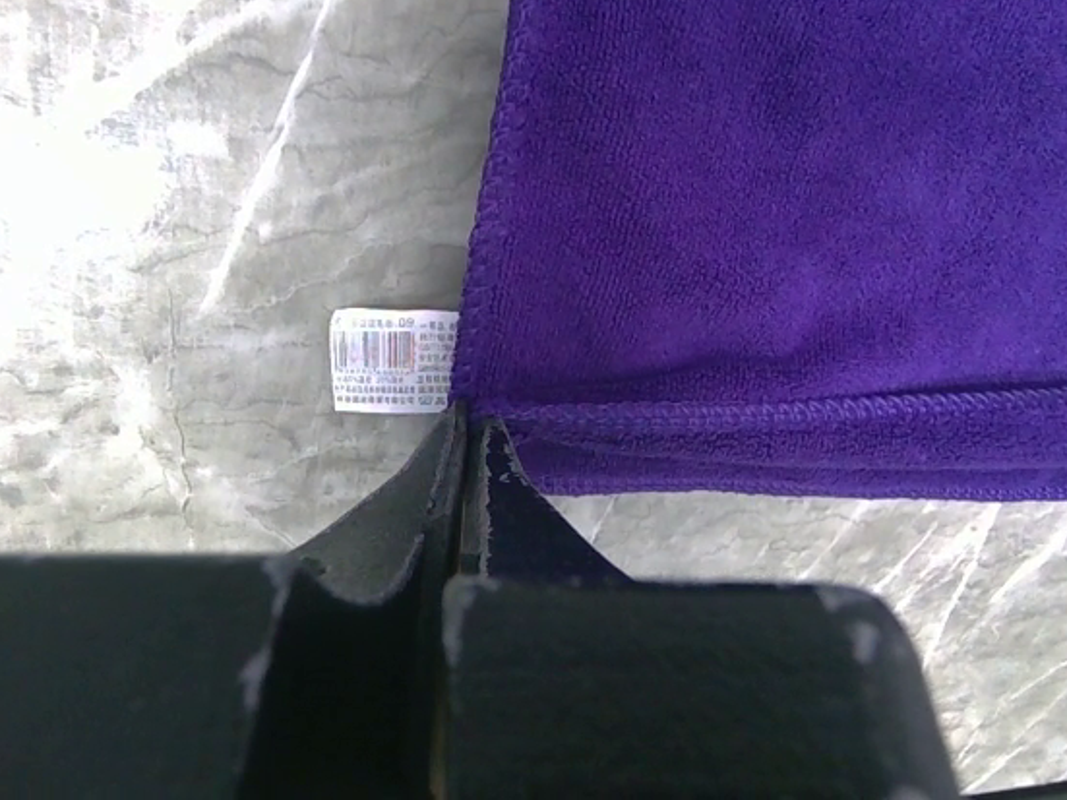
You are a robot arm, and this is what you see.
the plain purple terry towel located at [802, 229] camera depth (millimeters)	157
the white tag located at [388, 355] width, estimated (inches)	0.9
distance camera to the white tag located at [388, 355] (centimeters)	15.1
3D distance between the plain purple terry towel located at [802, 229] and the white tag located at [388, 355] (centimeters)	8.9
